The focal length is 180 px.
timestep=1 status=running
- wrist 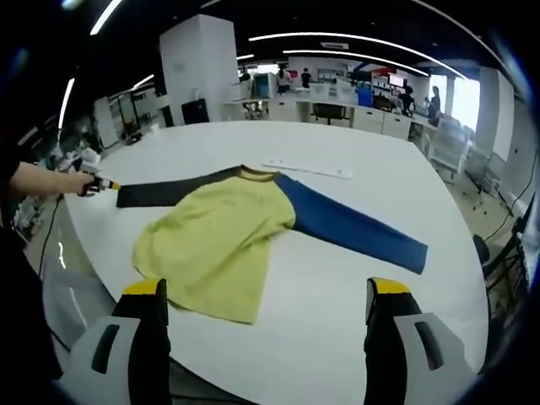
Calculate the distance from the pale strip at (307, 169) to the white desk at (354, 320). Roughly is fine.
Approximately 452 millimetres.
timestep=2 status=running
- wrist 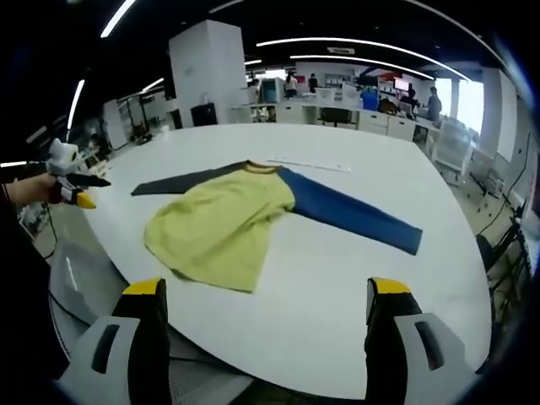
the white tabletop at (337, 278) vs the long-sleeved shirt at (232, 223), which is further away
The long-sleeved shirt.
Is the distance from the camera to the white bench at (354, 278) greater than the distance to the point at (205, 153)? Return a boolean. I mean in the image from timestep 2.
False
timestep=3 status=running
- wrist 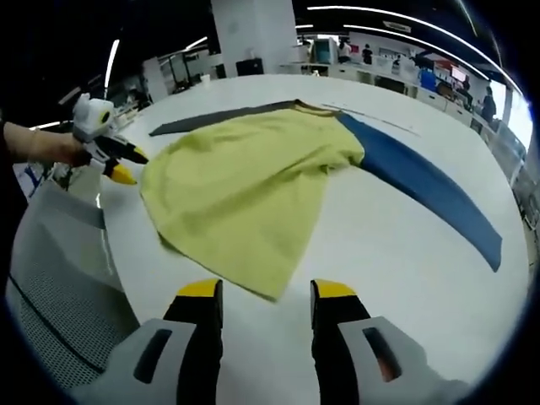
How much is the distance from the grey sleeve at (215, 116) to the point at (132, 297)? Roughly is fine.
Approximately 473 millimetres.
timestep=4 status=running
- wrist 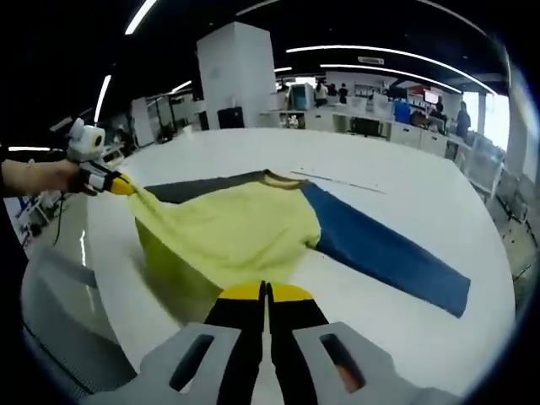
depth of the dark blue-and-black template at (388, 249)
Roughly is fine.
Approximately 237 millimetres.
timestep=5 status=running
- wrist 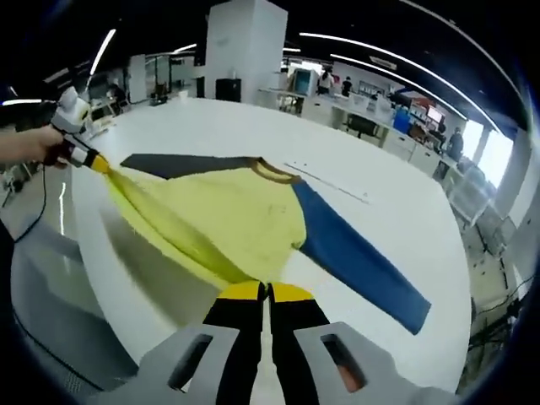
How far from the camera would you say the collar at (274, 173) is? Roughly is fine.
Approximately 467 millimetres.
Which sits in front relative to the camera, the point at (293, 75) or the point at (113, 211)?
The point at (113, 211).
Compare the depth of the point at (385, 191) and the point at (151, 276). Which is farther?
The point at (385, 191).
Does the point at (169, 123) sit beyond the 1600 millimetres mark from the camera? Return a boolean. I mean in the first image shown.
True
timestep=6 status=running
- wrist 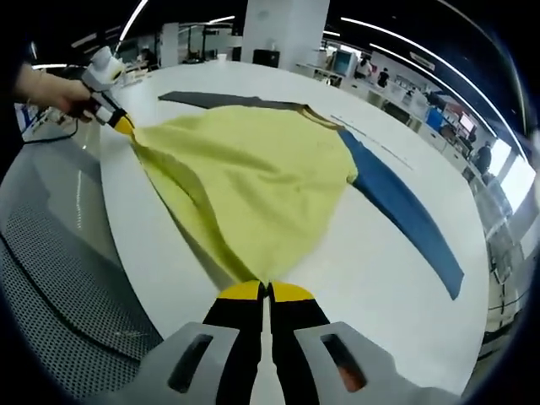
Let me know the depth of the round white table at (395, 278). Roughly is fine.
Approximately 165 millimetres.
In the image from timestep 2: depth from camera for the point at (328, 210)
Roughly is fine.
Approximately 387 millimetres.
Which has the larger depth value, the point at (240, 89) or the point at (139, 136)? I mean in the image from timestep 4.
The point at (139, 136).
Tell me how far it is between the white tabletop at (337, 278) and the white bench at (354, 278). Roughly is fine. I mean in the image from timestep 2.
Approximately 30 millimetres.
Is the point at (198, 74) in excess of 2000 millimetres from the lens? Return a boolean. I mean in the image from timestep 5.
True
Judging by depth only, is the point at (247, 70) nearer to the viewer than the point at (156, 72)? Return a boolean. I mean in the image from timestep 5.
True
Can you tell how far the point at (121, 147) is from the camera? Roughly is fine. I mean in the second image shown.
Approximately 4329 millimetres.
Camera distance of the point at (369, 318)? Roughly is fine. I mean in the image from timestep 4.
Approximately 162 millimetres.
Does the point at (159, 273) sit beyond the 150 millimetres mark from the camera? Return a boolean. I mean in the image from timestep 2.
True
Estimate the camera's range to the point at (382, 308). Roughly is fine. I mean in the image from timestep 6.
Approximately 140 millimetres.
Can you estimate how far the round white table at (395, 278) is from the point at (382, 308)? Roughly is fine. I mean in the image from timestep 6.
Approximately 47 millimetres.
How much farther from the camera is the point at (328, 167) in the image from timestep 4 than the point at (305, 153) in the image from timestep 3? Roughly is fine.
294 millimetres.
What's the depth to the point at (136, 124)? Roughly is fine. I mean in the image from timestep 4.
Approximately 4362 millimetres.
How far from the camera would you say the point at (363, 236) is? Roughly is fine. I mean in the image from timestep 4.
Approximately 271 millimetres.
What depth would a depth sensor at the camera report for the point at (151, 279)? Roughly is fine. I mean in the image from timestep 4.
Approximately 236 millimetres.
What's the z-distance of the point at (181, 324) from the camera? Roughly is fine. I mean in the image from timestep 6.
Approximately 117 millimetres.
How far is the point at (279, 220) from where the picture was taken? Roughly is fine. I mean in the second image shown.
Approximately 386 millimetres.
